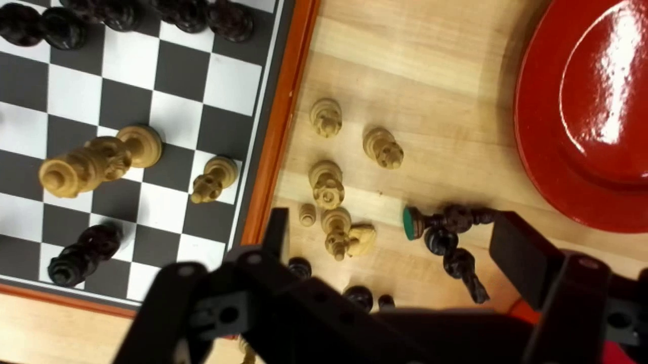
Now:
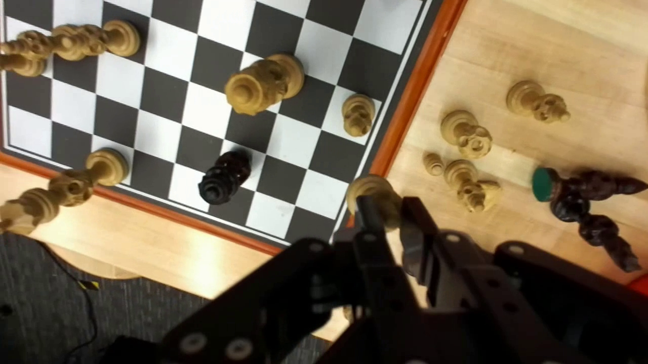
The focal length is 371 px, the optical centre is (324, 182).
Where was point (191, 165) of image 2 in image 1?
[59, 242]
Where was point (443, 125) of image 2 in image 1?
[309, 177]
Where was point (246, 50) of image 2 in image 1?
[100, 124]
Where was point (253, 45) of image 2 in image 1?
[106, 119]
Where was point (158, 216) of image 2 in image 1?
[36, 300]
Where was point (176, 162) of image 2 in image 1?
[42, 241]
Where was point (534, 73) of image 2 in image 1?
[383, 121]
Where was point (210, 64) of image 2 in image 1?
[65, 141]
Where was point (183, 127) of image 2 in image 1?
[45, 205]
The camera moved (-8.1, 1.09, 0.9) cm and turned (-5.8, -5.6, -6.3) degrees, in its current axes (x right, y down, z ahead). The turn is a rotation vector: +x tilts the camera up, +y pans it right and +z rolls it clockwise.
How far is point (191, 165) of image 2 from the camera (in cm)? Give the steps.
In image 1: (59, 242)
Lens distortion: small
Corrected for the turn = (59, 242) rotated by (5.8, 5.6, 6.3) degrees = (109, 176)
Parallax in x = 109 − 191 = -82 px
Pixels from centre = 109 − 324 = -215 px
Depth = (focal length × move right − pixels from centre × move ahead) ÷ parallax = (371 × (-8.1) − (-215) × 0.9) ÷ (-82) = (-3005.1 − (-193.5)) ÷ (-82) = -2811.6 ÷ (-82) = 34.3 cm
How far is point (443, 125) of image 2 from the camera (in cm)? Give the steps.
In image 1: (309, 177)
Lens distortion: small
Corrected for the turn = (309, 177) rotated by (5.8, 5.6, 6.3) degrees = (348, 140)
Parallax in x = 348 − 443 = -95 px
Pixels from centre = 348 − 324 = 24 px
Depth = (focal length × move right − pixels from centre × move ahead) ÷ parallax = (371 × (-8.1) − 24 × 0.9) ÷ (-95) = (-3005.1 − 21.6) ÷ (-95) = -3026.7 ÷ (-95) = 31.9 cm
